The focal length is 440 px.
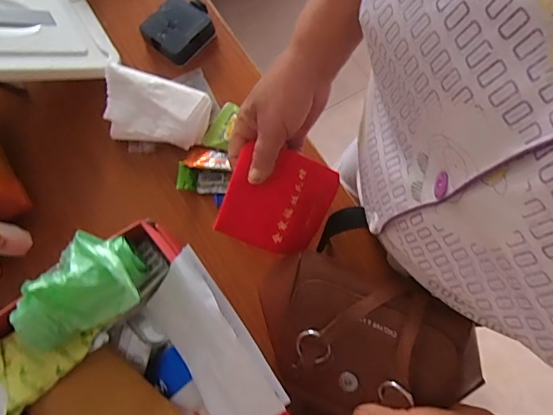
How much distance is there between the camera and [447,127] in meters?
0.228

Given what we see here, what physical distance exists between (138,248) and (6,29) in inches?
12.27

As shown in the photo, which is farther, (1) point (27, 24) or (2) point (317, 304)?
(1) point (27, 24)

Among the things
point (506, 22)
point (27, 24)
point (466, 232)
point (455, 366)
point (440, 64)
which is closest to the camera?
point (506, 22)

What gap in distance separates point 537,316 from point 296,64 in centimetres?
26.4

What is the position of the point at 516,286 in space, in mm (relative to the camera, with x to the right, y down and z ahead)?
(125, 41, 225)

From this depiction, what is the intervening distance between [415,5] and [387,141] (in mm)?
108

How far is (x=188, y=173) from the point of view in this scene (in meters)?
0.513

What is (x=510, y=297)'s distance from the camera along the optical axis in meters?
0.237

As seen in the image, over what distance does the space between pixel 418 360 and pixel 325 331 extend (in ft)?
0.268

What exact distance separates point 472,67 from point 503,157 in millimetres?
44

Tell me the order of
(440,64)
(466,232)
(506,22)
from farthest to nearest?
(466,232), (440,64), (506,22)

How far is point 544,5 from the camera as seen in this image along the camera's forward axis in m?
0.161

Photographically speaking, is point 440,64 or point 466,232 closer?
point 440,64

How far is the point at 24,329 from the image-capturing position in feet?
1.211

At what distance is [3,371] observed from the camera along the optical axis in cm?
38.7

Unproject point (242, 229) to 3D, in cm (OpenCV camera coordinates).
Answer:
(-3.3, 2.1, 42.0)

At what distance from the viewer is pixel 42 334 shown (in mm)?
369

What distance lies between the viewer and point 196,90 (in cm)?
52.6

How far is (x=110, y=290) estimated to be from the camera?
0.363m

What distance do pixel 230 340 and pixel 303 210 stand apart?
156 mm

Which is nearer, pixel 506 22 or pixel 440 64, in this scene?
pixel 506 22

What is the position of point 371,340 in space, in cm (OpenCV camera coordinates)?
(8.5, 11.9, 39.1)
